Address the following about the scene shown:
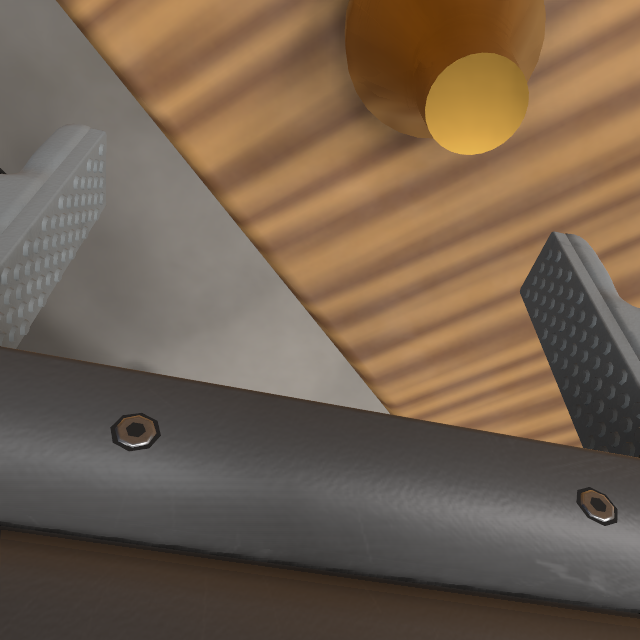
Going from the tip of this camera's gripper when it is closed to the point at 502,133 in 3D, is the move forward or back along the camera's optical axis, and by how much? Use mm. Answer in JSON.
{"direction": "forward", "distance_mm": 65}

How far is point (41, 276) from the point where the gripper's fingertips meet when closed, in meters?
0.070

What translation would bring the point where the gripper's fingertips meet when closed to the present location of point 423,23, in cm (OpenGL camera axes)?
(3.7, 8.8, -7.8)

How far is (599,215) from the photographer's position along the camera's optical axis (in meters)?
0.360

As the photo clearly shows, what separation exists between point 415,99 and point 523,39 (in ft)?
0.172

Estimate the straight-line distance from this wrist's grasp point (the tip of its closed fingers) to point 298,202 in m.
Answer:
0.213

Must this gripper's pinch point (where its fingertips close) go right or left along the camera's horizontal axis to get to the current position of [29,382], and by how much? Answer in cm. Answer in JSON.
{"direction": "left", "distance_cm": 3.3}

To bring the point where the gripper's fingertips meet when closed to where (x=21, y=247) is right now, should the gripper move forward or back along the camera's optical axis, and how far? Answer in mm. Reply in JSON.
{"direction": "back", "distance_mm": 50}

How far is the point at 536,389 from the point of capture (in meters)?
0.455

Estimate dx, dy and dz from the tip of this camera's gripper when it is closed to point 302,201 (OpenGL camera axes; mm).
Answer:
(-13, 45, -207)

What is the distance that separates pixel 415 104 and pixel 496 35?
0.038 meters

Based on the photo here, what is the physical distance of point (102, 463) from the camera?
0.056m

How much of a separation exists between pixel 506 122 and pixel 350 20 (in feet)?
0.319

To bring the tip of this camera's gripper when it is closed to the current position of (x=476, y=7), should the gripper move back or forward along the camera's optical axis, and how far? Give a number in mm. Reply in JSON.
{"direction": "forward", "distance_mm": 74}

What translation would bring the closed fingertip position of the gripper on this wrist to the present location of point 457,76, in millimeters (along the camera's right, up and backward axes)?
(44, 57, -53)

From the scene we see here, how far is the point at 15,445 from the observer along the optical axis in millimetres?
55

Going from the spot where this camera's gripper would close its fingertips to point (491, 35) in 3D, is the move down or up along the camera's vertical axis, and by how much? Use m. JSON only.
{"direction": "up", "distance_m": 0.076}

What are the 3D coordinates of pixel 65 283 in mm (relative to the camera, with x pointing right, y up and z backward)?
(-624, 89, -1458)

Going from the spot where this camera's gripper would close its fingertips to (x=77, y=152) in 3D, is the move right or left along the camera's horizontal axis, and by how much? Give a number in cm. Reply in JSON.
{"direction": "left", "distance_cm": 5.4}

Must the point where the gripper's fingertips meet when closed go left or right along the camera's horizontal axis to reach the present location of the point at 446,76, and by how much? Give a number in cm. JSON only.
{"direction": "right", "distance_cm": 4.1}
